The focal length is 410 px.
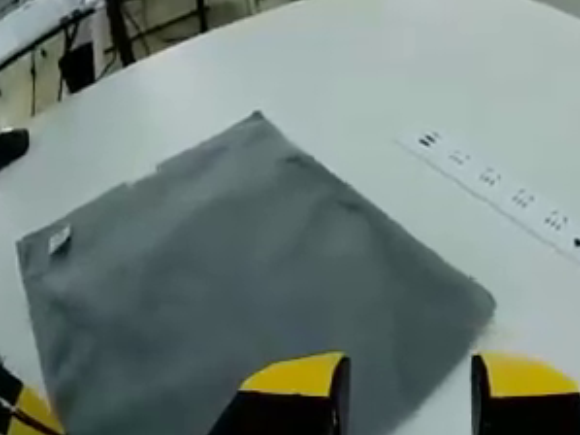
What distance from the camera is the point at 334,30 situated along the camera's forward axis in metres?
0.662

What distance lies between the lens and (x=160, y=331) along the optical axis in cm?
33.5

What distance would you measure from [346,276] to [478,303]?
11.3cm

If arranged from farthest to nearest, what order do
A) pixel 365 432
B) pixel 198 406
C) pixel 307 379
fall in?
1. pixel 198 406
2. pixel 365 432
3. pixel 307 379

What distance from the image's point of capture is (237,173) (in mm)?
447

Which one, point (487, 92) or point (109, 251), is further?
point (487, 92)

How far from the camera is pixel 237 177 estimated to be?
17.48 inches

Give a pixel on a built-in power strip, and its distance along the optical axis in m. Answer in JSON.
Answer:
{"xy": [522, 197], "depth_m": 0.365}

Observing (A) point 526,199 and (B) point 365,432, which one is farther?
(A) point 526,199

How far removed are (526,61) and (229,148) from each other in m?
0.479

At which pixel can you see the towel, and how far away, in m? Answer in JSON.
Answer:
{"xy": [222, 284], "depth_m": 0.359}

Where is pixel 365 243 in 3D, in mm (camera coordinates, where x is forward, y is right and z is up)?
(364, 68, -24)

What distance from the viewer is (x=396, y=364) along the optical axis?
28.7 cm

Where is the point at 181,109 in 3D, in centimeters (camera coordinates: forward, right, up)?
(54.7, -15.7, 14.4)

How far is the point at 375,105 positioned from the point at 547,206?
0.247m

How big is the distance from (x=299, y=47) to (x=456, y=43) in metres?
0.263

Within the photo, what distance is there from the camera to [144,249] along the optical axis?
1.302ft

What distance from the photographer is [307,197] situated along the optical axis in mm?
412

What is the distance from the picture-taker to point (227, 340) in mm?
323
